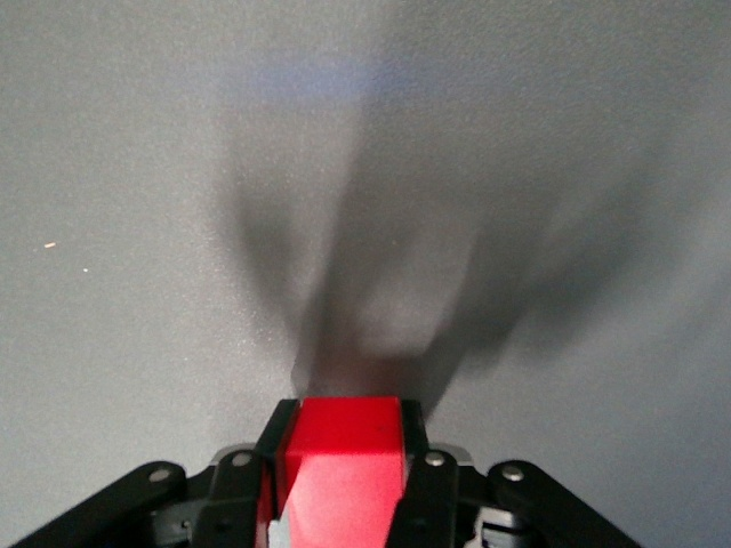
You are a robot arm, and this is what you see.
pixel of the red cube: 342,456
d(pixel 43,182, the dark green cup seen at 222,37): not in the image
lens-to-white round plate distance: can't see any white round plate
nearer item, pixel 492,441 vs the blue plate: not in this picture
